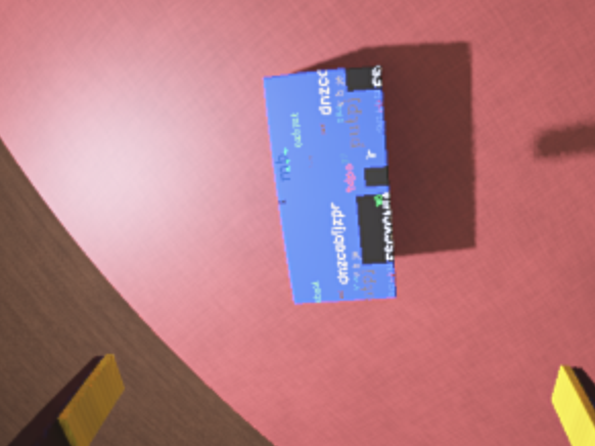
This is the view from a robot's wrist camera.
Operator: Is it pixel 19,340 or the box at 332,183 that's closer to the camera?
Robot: box at 332,183
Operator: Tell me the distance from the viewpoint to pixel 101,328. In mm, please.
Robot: 1093
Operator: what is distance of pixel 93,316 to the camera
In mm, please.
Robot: 1085
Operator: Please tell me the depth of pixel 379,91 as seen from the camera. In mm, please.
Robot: 170
